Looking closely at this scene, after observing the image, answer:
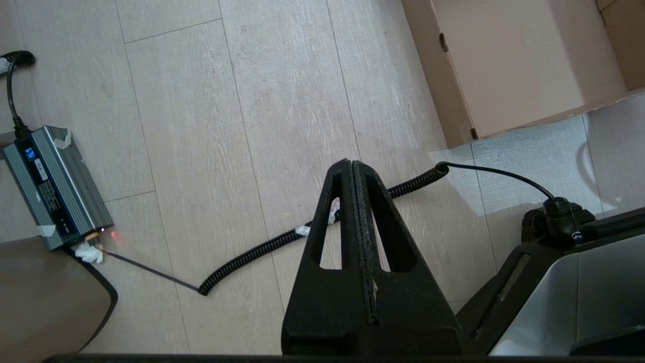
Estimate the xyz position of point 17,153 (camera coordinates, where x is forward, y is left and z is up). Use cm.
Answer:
(61.3, 57.1, 6.2)

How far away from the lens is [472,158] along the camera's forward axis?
2.001ft

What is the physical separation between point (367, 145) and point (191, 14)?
1.423 feet

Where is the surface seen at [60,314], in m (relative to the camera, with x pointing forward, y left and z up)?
(0.566, 0.454, -0.223)

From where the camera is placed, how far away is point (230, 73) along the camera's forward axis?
642mm

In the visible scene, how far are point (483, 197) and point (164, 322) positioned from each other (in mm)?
673

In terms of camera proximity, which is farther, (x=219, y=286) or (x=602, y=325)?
(x=219, y=286)

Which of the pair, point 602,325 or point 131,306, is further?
point 131,306

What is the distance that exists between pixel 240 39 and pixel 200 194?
31.4 centimetres

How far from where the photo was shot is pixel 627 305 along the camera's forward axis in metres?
0.348

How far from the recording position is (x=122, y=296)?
664 mm

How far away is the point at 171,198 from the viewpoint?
2.135 feet

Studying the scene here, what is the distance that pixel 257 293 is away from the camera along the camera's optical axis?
64.2 centimetres

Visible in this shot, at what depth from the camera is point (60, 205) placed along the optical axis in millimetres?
611

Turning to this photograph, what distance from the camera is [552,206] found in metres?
0.390

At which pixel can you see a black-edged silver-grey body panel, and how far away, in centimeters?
(579,297), 35.0 centimeters

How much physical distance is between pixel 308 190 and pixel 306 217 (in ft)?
0.172

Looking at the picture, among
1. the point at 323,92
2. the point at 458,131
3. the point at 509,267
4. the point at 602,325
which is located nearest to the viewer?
the point at 602,325
